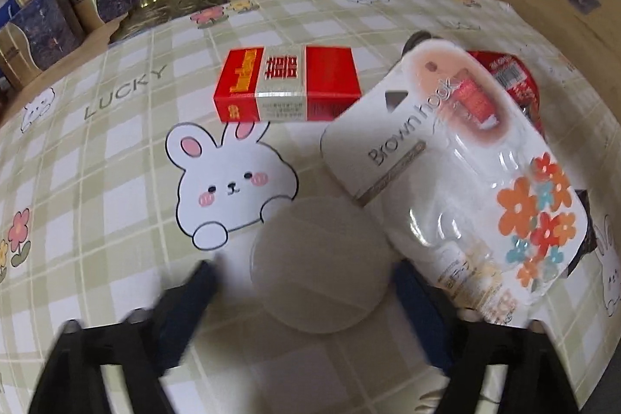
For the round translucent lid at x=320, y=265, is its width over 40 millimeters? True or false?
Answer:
true
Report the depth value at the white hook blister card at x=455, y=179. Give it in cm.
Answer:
Looks like 12.2 centimeters.
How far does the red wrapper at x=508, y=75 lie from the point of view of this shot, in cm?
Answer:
The red wrapper at x=508, y=75 sits about 13.6 centimeters away.
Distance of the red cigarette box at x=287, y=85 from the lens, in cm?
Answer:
Somewhere near 14.9 centimeters.
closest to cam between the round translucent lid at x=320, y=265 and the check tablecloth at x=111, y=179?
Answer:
That's the round translucent lid.
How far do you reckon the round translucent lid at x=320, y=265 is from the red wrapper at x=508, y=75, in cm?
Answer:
Roughly 18.4 centimeters in a straight line.
